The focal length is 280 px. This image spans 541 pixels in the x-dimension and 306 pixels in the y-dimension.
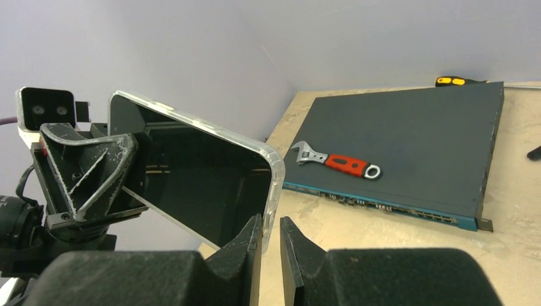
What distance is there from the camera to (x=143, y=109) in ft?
0.602

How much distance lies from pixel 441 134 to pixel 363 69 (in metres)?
0.305

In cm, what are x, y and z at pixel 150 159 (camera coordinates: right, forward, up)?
(-8.6, 19.0, -0.2)

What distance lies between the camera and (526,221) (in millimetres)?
412

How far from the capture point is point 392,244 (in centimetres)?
50.3

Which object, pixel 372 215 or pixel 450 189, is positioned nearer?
pixel 450 189

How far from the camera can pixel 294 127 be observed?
88.1 centimetres

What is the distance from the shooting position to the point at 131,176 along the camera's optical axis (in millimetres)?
206

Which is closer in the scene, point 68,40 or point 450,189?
point 450,189

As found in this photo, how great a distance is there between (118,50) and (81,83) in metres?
0.112

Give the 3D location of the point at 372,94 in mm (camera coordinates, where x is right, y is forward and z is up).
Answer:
(242, 693, 156)

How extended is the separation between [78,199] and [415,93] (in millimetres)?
643

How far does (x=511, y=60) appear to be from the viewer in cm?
52.2

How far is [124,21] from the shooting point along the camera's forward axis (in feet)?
2.058

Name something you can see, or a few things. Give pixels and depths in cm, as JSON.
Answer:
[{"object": "red-handled wrench", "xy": [335, 162], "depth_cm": 61.7}]

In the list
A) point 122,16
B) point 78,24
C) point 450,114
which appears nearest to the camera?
point 450,114

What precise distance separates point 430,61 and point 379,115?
162 mm

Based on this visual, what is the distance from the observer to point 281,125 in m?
0.928
